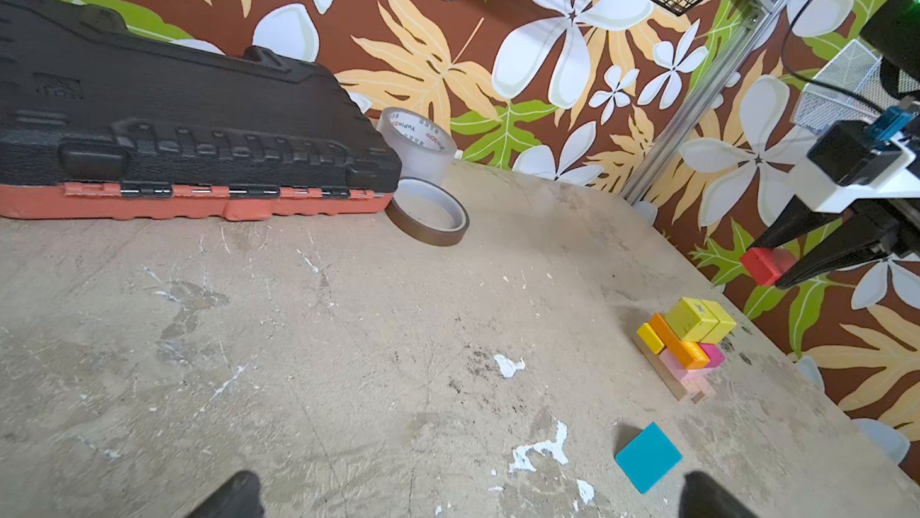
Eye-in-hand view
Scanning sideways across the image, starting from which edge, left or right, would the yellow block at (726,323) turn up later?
Left.

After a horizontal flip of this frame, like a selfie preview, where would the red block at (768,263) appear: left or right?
Left.

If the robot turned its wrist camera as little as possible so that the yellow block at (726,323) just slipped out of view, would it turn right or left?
Left.

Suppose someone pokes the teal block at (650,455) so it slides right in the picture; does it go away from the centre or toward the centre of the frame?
Away from the centre.

